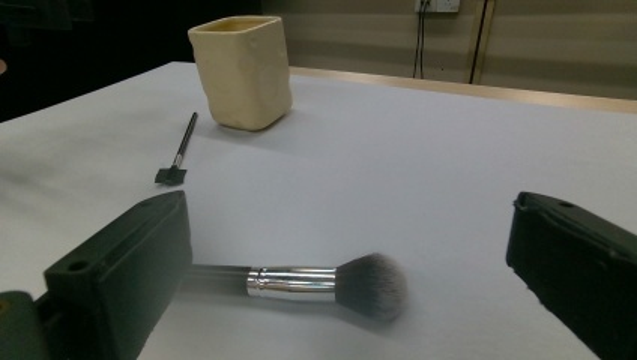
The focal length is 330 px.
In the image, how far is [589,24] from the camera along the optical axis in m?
1.11

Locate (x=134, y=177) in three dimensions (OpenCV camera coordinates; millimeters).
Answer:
(-178, -2, 315)

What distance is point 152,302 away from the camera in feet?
0.24

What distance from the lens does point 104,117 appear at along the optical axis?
45.0 centimetres

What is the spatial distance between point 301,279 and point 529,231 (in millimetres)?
128

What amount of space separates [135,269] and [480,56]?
5.014ft

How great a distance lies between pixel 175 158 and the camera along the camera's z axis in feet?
1.10

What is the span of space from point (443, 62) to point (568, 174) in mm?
1278

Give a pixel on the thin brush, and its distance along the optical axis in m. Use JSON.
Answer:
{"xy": [181, 147], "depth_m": 0.350}

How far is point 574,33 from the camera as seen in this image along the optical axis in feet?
3.75

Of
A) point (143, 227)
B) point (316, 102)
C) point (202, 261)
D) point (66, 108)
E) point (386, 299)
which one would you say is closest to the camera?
point (143, 227)

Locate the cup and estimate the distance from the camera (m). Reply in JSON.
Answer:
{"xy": [241, 71], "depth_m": 0.325}

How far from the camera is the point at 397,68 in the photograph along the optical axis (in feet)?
4.92

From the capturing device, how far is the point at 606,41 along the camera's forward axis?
43.86 inches

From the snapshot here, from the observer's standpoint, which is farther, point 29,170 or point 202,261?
point 29,170

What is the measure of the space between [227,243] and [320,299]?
86 millimetres

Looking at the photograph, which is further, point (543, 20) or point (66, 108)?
point (543, 20)

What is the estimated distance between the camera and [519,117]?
13.73 inches

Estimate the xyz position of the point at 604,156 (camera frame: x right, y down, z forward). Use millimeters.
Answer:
(246, -19, 277)
